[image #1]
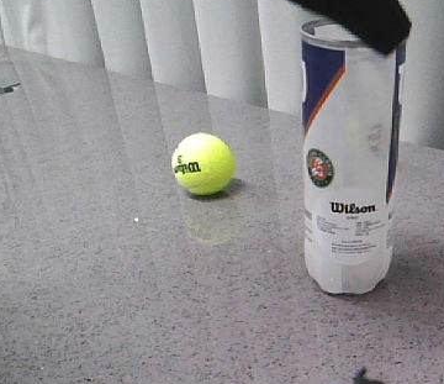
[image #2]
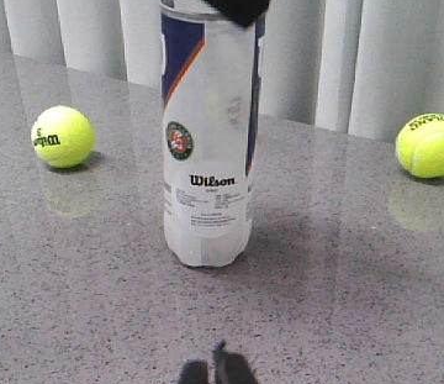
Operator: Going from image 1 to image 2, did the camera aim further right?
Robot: yes
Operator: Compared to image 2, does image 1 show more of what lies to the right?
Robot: no
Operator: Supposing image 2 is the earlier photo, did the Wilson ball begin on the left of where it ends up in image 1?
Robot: yes
